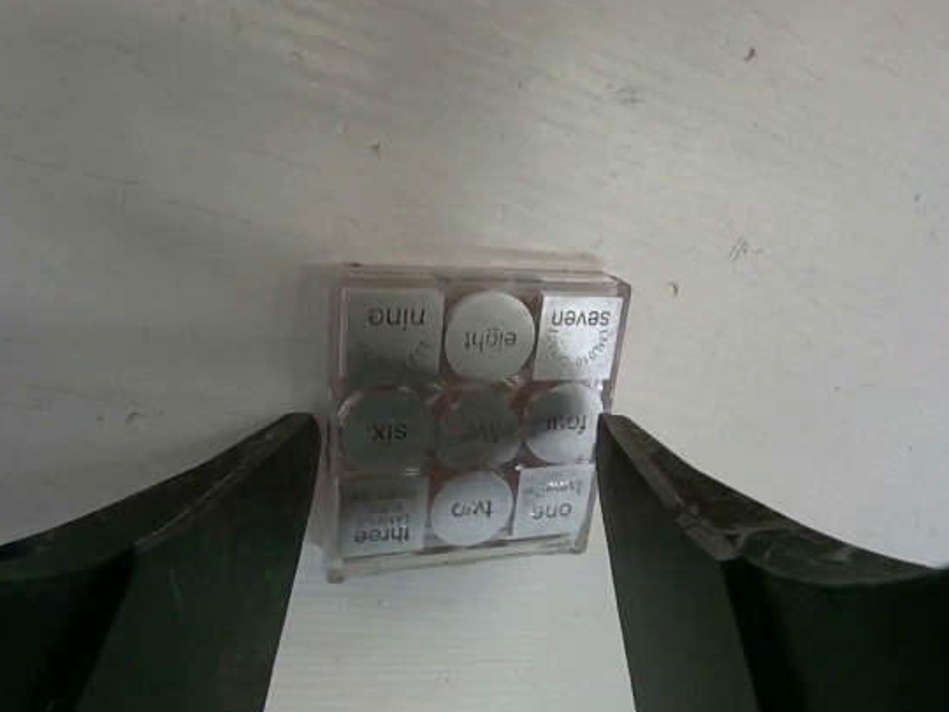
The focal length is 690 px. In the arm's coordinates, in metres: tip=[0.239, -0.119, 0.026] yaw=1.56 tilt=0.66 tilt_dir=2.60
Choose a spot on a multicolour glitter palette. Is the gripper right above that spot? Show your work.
Multicolour glitter palette: at (473, 378)
Where the gripper would land: (452, 428)
Error right in the image ≈ 0.004 m
Error up in the image ≈ 0.012 m
Image right, in the arm's axes = (cos(yaw), sin(yaw)) = (cos(1.56), sin(1.56)) = (0.011, 1.000)
Image up, in the arm's axes = (-sin(yaw), cos(yaw)) = (-1.000, 0.011)
Move = error right × image right + error up × image up = 0.004 × (0.011, 1.000) + 0.012 × (-1.000, 0.011) = (-0.012, 0.004) m
Target = tip + move = (0.239, -0.119) + (-0.012, 0.004) = (0.227, -0.115) m
Distance to move = √((-0.012)² + 0.004²) = 0.013 m
Lined up (within 0.02 m)? 0.013 < 0.02, so yes
